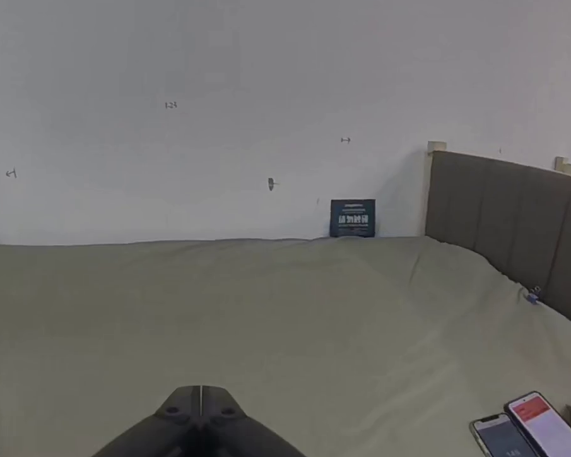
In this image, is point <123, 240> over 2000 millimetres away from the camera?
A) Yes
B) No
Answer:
B
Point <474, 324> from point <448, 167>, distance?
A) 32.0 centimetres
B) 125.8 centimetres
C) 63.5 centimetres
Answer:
C
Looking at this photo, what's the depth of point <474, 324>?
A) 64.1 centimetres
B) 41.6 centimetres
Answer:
A
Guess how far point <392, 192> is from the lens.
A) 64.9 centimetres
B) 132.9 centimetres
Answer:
B
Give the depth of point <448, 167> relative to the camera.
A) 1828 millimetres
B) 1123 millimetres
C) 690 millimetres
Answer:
B
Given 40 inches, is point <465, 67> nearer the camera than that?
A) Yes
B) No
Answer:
B
